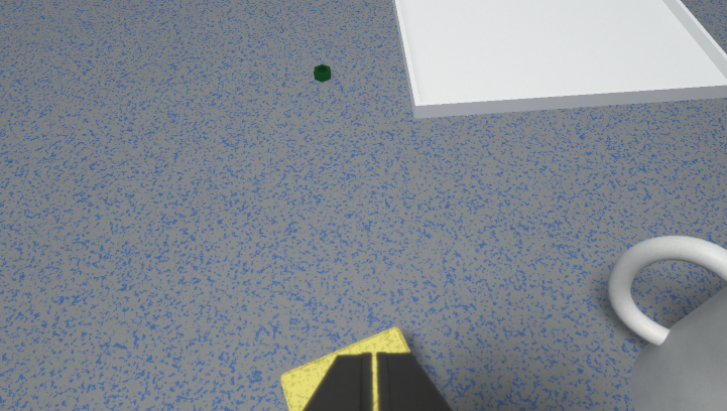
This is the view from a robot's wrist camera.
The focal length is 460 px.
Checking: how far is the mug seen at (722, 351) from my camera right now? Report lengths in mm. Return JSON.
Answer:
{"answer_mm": 161}
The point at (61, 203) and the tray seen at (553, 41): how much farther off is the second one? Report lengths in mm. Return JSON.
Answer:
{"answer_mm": 80}
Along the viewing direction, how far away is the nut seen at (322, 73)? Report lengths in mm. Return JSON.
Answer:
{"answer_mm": 377}
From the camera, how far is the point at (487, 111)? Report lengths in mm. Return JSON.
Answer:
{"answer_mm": 341}
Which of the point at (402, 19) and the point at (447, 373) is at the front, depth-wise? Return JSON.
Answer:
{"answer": "point at (447, 373)"}
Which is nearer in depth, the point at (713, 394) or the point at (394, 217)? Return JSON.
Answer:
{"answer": "point at (713, 394)"}
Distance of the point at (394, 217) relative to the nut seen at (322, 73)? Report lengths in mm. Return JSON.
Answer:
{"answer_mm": 154}
